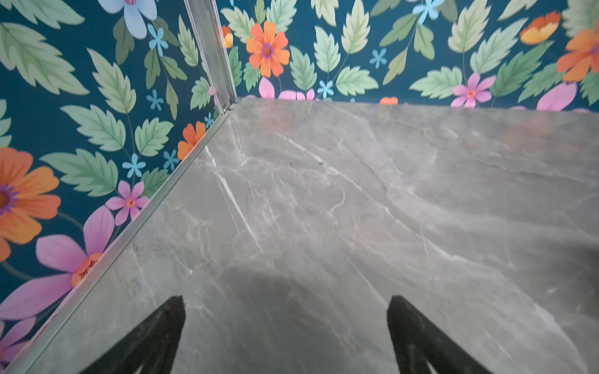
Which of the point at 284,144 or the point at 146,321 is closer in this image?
the point at 146,321

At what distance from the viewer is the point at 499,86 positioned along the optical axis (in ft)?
1.16

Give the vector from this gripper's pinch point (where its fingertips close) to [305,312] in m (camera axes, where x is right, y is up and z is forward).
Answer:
(0.016, -0.047, 0.084)

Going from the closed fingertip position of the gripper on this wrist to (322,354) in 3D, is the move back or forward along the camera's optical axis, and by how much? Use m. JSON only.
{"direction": "forward", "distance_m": 0.065}

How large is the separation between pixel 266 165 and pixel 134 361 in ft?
0.85

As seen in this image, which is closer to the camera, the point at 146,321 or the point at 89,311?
the point at 146,321

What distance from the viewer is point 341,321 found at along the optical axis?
0.17m

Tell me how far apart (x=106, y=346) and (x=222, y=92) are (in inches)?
17.15

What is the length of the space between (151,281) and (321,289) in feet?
0.54

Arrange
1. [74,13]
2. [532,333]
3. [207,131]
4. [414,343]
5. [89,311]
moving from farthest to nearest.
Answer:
[207,131]
[74,13]
[89,311]
[532,333]
[414,343]

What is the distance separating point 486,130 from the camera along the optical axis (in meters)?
0.33

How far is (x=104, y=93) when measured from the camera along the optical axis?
0.26 metres

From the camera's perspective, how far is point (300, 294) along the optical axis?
0.618ft

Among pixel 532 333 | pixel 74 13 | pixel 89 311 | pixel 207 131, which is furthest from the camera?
pixel 207 131

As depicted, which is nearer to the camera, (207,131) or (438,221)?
(438,221)

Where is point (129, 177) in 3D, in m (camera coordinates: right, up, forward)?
(-0.227, 0.016, 0.301)

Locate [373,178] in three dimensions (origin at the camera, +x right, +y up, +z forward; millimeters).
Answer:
(114, 14, 276)

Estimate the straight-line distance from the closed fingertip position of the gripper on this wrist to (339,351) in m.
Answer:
0.10

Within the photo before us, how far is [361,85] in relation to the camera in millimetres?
406

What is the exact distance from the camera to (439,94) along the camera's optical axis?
0.38 metres

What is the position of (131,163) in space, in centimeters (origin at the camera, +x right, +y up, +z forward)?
(-22.4, 3.6, 30.2)

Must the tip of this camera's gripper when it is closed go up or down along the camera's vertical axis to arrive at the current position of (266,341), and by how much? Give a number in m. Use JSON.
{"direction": "down", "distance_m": 0.062}

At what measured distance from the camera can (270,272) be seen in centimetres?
20.4

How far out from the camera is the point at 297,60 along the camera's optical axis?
15.96 inches

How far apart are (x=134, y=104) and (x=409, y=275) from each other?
0.39m

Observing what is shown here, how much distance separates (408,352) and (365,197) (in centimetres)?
18.9

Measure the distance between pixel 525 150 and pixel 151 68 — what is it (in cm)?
54.6
